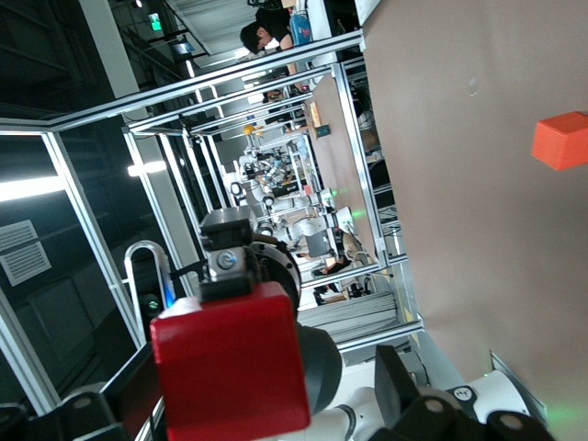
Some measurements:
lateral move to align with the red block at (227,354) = 0.5 inches left
